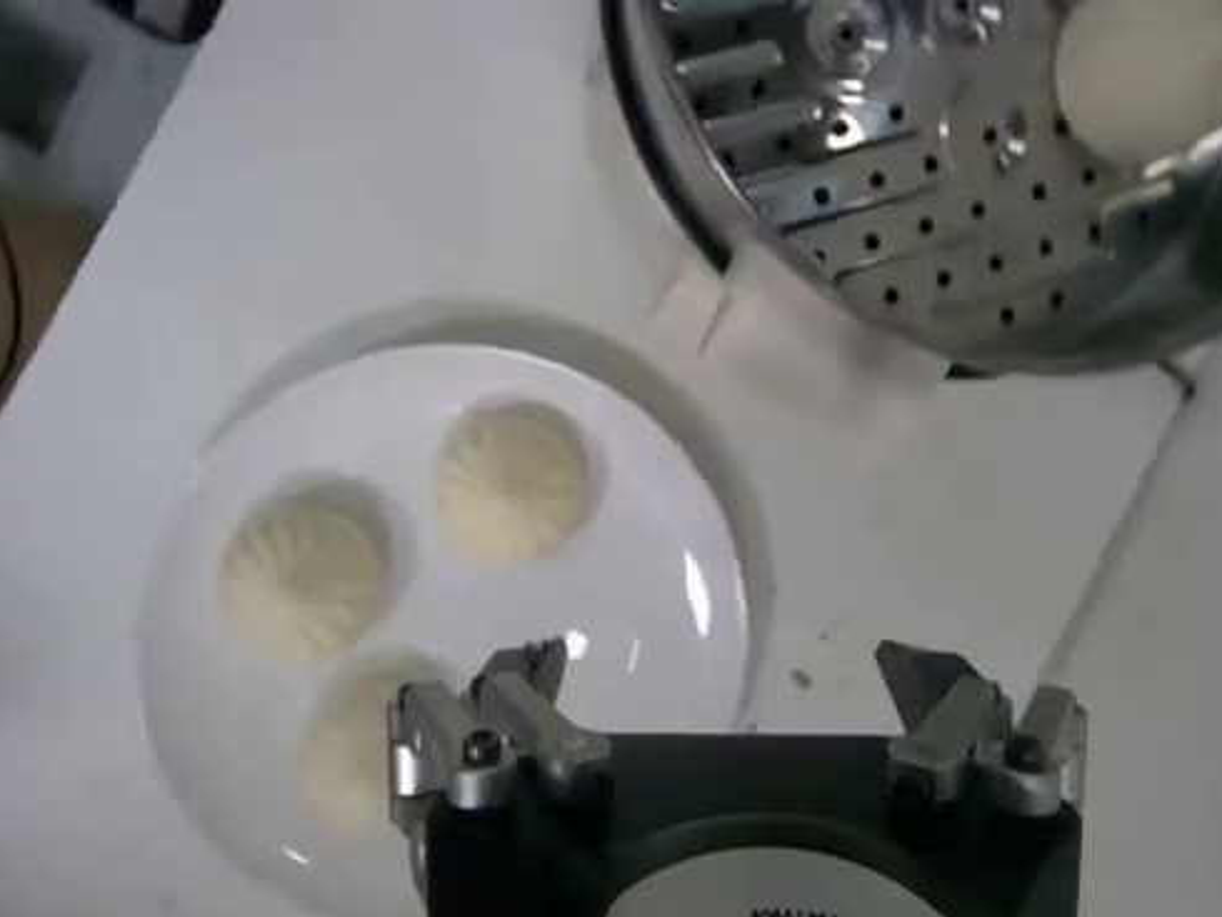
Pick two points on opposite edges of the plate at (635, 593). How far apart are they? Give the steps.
Physical size ≈ 30.9 cm
Edges: (160, 766), (686, 453)
Apparent size = √((686 − 160)² + (766 − 453)²) = 612 px
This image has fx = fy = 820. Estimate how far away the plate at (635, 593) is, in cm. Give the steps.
Depth = focal length × physical size ÷ apparent size = 820 × 30.9 ÷ 612 = 41.4 cm
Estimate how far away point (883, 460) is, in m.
0.496
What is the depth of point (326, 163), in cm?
42.1
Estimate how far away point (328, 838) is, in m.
0.435
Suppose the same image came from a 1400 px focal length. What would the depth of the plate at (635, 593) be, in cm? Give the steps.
Depth = focal length × physical size ÷ apparent size = 1400 × 30.9 ÷ 612 = 70.7 cm
